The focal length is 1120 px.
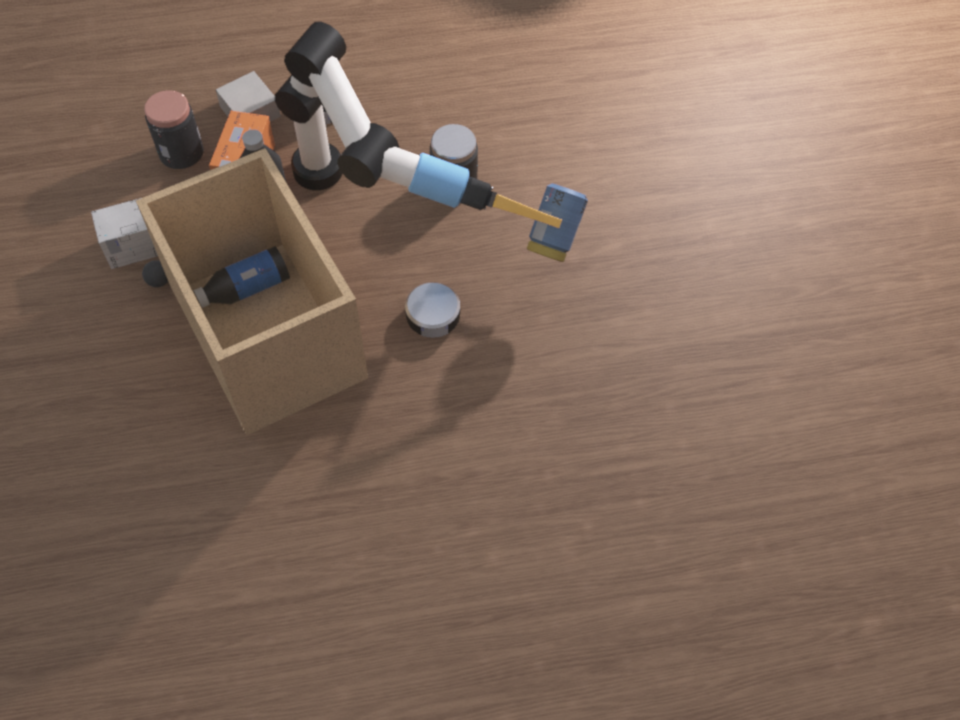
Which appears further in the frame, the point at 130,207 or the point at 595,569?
the point at 130,207

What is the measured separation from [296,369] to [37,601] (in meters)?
0.469

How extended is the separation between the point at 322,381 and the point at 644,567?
532 millimetres

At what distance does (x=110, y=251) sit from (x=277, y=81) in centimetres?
46.2

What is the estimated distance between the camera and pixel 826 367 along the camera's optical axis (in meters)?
1.722

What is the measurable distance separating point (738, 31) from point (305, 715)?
1.423 m

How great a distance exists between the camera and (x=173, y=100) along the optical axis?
1.824 meters

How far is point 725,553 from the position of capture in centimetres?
157.1

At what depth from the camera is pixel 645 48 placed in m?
2.055

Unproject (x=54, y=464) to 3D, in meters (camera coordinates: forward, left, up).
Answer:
(1.629, 0.617, -0.151)

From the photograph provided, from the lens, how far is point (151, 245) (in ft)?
5.862

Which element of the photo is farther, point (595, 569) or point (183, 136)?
point (183, 136)

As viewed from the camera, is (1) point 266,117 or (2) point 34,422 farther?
(1) point 266,117

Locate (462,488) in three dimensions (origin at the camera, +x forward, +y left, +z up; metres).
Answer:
(1.616, 0.025, -0.185)

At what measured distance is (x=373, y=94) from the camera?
1.993 m

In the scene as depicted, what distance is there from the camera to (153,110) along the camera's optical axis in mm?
1813

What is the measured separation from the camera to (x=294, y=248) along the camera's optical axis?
67.92 inches
